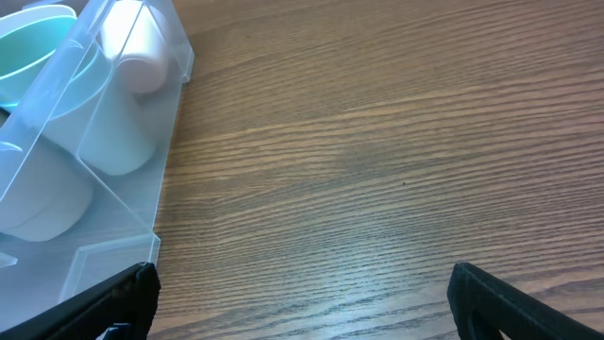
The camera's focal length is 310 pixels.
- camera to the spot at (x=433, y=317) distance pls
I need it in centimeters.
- I'd say 18 centimeters.
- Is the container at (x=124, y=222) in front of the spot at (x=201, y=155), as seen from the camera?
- yes
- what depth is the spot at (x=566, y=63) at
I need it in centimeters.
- The spot at (x=566, y=63) sits about 26 centimeters away.
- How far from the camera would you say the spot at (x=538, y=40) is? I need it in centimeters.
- It's 29 centimeters away.
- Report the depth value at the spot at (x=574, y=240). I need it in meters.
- Close to 0.18 meters.
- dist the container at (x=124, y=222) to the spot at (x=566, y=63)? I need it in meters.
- 0.38 meters or so.
